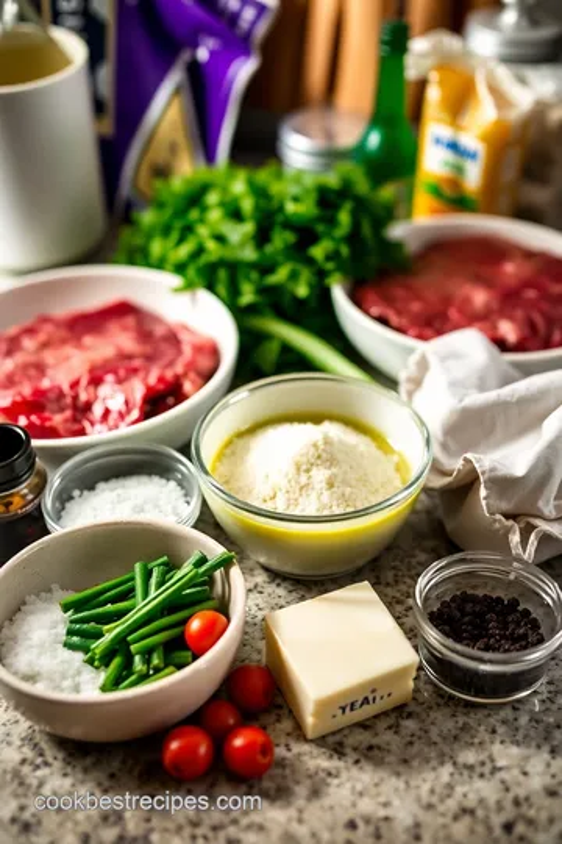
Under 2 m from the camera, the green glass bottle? Yes.
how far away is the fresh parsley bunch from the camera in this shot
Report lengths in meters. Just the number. 1.130
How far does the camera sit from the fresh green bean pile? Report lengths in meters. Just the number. 0.872
